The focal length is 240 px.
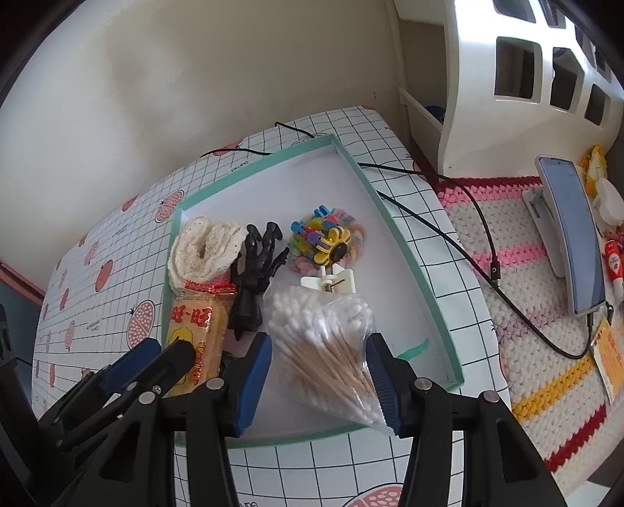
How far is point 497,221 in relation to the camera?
193 millimetres

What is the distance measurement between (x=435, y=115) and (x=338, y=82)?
7.71 inches

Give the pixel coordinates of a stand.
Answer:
(543, 227)

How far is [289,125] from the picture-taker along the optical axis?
358mm

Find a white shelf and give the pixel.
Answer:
(507,78)

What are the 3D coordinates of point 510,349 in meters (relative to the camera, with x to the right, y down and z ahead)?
(0.158, 0.060, 0.139)

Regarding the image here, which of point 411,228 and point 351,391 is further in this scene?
point 411,228

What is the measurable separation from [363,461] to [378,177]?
272 mm

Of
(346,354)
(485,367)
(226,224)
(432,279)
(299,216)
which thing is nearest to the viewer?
(346,354)

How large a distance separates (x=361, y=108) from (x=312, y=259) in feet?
1.057

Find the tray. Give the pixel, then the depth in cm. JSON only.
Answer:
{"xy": [410, 273], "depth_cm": 17.4}

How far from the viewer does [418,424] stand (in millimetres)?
60

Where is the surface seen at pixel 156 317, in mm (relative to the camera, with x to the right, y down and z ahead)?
(-191, 51, 241)

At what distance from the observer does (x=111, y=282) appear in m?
0.308

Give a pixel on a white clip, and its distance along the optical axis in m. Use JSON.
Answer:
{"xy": [332, 282], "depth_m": 0.150}

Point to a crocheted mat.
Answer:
(526, 273)

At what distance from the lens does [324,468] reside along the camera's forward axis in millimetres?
135

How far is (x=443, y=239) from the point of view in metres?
0.193

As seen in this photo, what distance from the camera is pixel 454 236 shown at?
19.2cm

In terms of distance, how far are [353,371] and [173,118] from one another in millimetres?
554

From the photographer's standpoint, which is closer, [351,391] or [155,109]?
[351,391]

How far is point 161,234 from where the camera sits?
0.314m
